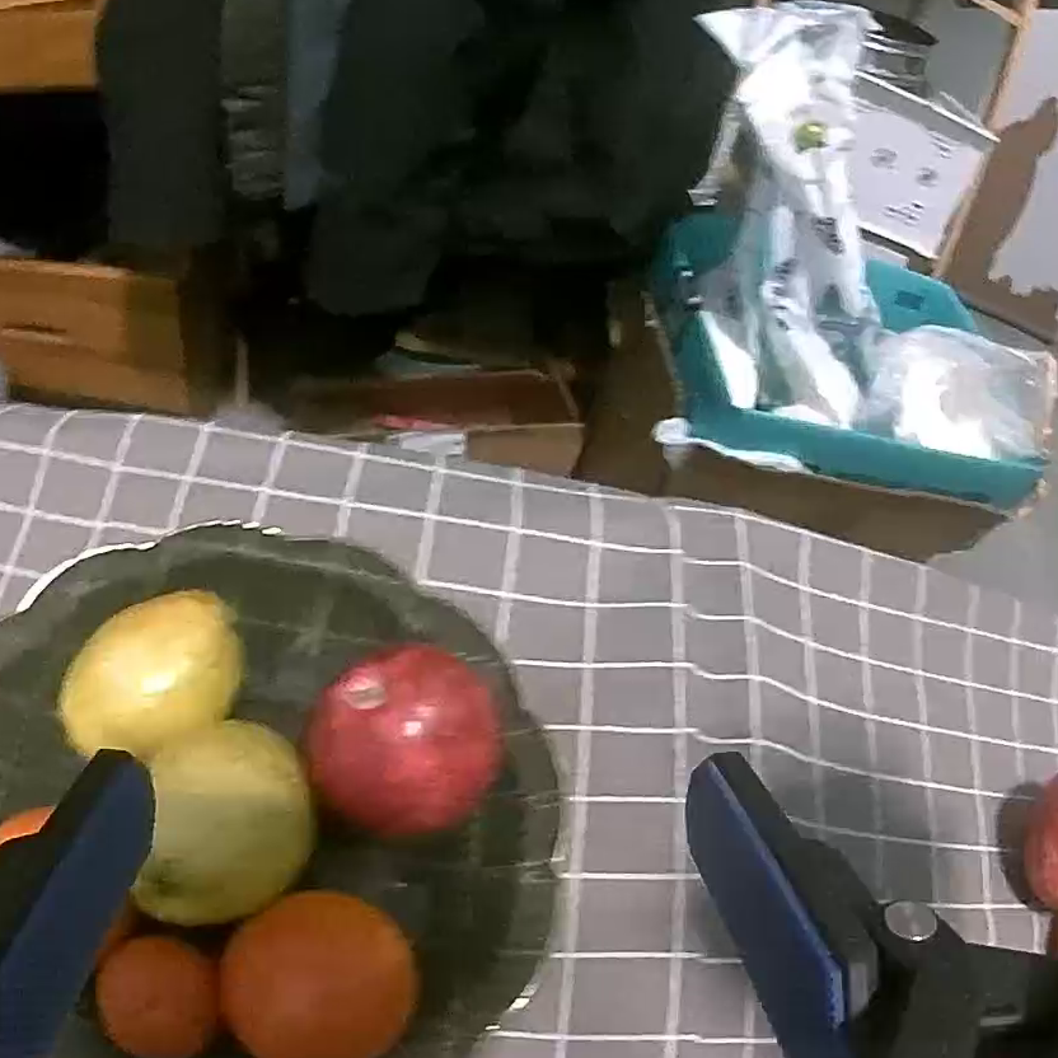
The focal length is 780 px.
The direct distance between the bowl at pixel <318, 603> and the red apple at pixel <403, 747> works out to 3.7 inches.
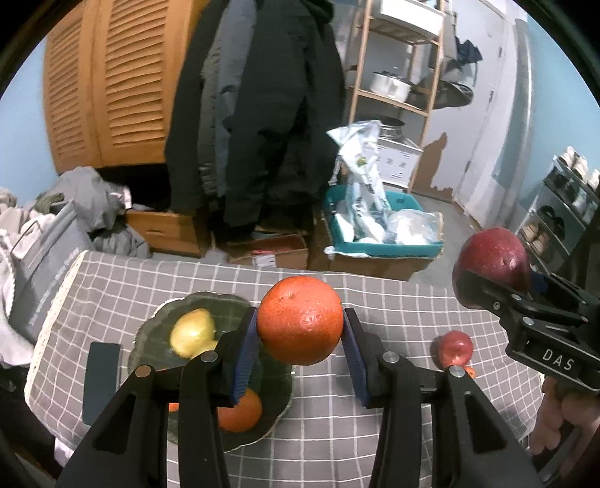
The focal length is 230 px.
The direct distance between the green plate at pixel <269, 377> and the big orange at pixel <300, 314> works out to 9.9 inches.
